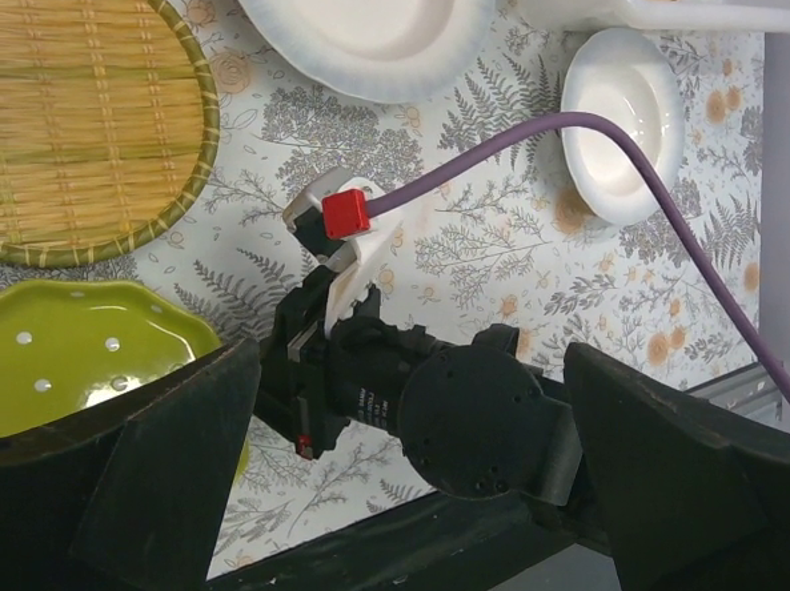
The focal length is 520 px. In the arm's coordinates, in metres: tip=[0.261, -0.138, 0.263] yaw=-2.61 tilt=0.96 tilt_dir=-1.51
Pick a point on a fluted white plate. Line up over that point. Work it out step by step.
Fluted white plate: at (387, 33)
Going straight down, the gripper lands at: (219, 297)
Offset right in the picture: about 0.119 m
Offset up in the picture: about 0.195 m
Picture right, in the arm's axes = (cos(yaw), sin(yaw)) = (cos(-2.61), sin(-2.61)) = (-0.862, -0.507)
Picture up, in the arm's axes = (-sin(yaw), cos(yaw)) = (0.507, -0.862)
Move = offset right * picture right + offset up * picture up = 0.119 * (-0.862, -0.507) + 0.195 * (0.507, -0.862) = (-0.004, -0.228) m
Target = tip + move = (0.261, -0.138) + (-0.004, -0.228) = (0.257, -0.366) m
Distance to move = sqrt((-0.004)^2 + (-0.228)^2) = 0.228 m
Lined up already (within 0.02 m)? 0.228 >= 0.02, so no
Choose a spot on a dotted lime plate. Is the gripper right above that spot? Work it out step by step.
Dotted lime plate: at (81, 342)
Going straight down, the gripper lands at: (219, 297)
Offset right in the picture: about -0.081 m
Offset up in the picture: about -0.023 m
Picture right, in the arm's axes = (cos(yaw), sin(yaw)) = (cos(-2.61), sin(-2.61)) = (-0.862, -0.507)
Picture up, in the arm's axes = (-sin(yaw), cos(yaw)) = (0.507, -0.862)
Move = offset right * picture right + offset up * picture up = -0.081 * (-0.862, -0.507) + (-0.023) * (0.507, -0.862) = (0.058, 0.061) m
Target = tip + move = (0.261, -0.138) + (0.058, 0.061) = (0.319, -0.077) m
Distance to move = sqrt(0.058^2 + 0.061^2) = 0.084 m
Lined up (within 0.02 m)? 0.084 >= 0.02, so no
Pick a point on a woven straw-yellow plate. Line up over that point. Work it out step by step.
Woven straw-yellow plate: at (111, 104)
Going straight down, the gripper lands at: (219, 297)
Offset right in the picture: about -0.062 m
Offset up in the picture: about 0.117 m
Picture right, in the arm's axes = (cos(yaw), sin(yaw)) = (cos(-2.61), sin(-2.61)) = (-0.862, -0.507)
Picture up, in the arm's axes = (-sin(yaw), cos(yaw)) = (0.507, -0.862)
Move = offset right * picture right + offset up * picture up = -0.062 * (-0.862, -0.507) + 0.117 * (0.507, -0.862) = (0.113, -0.069) m
Target = tip + move = (0.261, -0.138) + (0.113, -0.069) = (0.374, -0.207) m
Distance to move = sqrt(0.113^2 + (-0.069)^2) = 0.132 m
Lined up already (within 0.02 m)? 0.132 >= 0.02, so no
